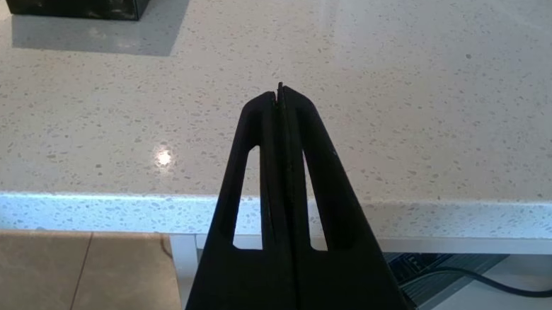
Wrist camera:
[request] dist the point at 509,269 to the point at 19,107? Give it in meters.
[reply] approximately 1.242 m
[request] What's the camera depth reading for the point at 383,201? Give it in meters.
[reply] approximately 0.311 m
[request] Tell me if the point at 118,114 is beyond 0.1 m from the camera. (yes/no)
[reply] yes
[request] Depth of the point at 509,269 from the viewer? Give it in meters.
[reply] approximately 1.238 m
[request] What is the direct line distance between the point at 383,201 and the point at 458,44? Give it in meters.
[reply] approximately 0.214 m
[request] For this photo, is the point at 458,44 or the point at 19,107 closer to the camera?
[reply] the point at 19,107
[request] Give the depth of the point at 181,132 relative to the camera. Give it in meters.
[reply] approximately 0.336 m
